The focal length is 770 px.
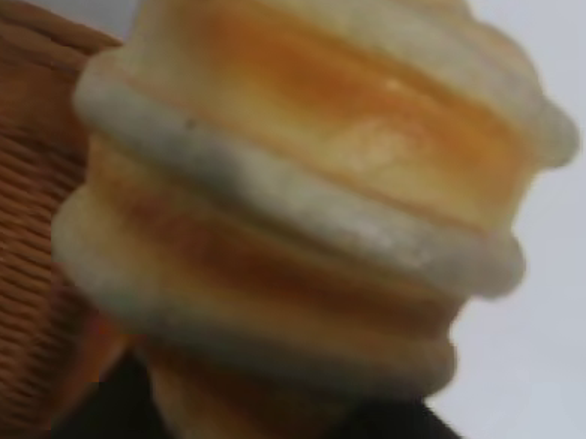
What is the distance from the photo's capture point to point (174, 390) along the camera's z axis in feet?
0.288

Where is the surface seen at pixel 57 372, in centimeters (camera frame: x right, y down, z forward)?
(-9.1, 5.9, 30.2)

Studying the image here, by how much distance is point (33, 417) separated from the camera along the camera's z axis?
0.297 meters

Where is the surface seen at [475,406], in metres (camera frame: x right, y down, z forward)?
(0.077, 0.078, 0.340)

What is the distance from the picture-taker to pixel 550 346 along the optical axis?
1.148ft

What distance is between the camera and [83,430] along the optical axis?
0.266 ft

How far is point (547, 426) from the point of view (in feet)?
1.131

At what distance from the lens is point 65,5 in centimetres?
32.5

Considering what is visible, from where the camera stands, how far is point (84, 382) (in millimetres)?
303

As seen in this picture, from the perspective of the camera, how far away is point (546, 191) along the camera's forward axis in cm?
36.0

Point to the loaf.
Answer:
(310, 213)
